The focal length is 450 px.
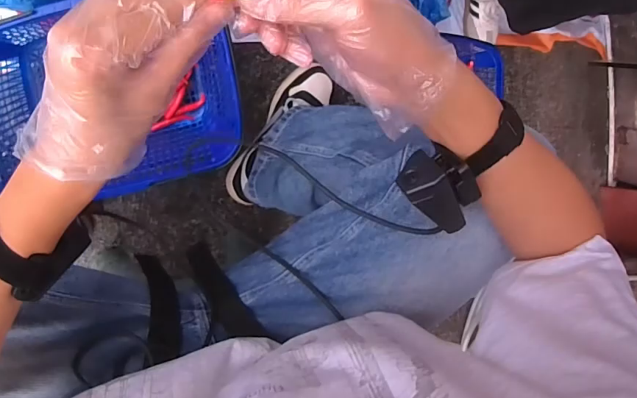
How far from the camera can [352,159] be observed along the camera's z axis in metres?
0.526

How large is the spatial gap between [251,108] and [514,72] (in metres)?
0.707

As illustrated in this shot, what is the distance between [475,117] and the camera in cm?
29.0

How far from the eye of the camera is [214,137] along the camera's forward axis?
1.923 ft

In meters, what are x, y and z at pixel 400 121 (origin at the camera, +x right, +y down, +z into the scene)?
(0.051, -0.047, 0.271)

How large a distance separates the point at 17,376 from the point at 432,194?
1.185 ft

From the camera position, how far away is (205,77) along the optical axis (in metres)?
0.632

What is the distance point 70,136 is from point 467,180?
252 millimetres

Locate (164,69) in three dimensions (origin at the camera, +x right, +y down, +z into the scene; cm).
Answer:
(-8.4, -7.2, 23.3)

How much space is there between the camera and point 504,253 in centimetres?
41.9

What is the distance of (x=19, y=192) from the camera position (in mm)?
227

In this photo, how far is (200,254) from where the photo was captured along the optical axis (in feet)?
1.858

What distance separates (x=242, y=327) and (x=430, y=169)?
261 millimetres

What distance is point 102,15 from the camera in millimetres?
194

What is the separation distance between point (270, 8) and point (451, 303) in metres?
0.337

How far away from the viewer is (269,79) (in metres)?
0.767

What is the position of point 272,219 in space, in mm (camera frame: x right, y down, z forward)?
(-83, 38, 822)
